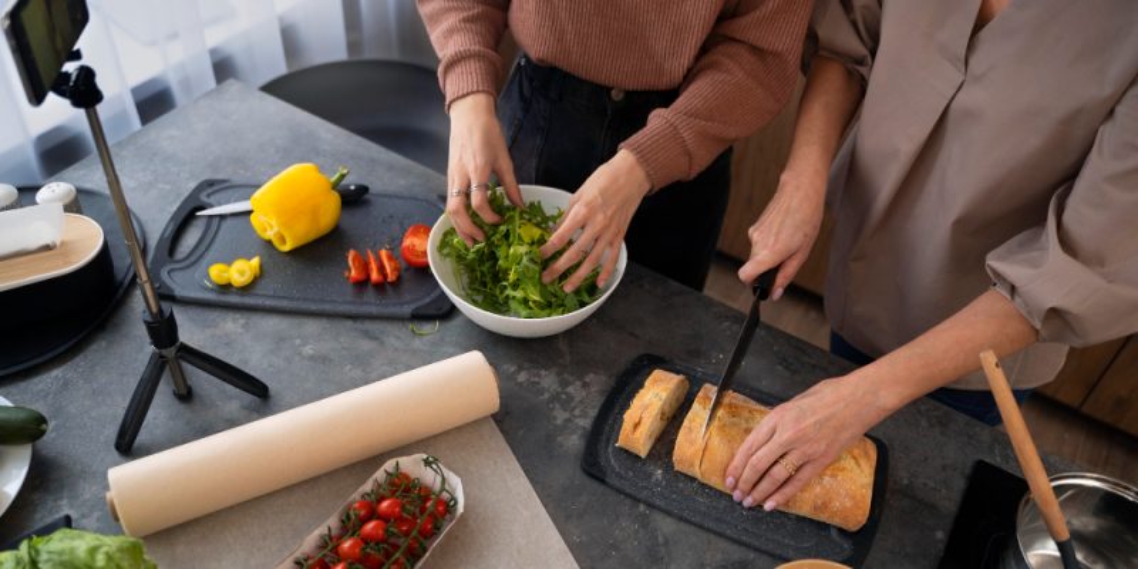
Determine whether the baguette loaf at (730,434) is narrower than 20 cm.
yep
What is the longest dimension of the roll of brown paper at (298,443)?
39.1 cm
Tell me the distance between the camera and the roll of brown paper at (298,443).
104.5 cm
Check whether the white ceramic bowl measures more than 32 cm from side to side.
nope
